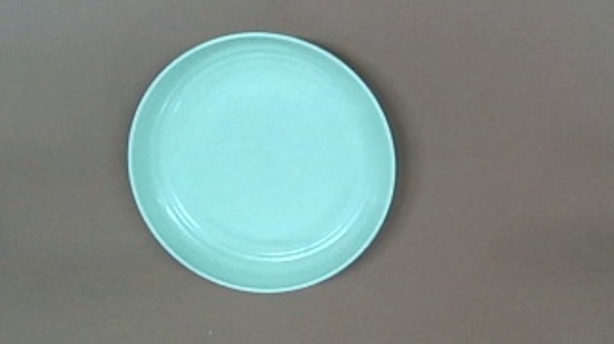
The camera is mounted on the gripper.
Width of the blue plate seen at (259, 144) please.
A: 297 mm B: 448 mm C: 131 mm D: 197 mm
D
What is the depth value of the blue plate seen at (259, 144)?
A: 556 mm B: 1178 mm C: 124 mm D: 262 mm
A
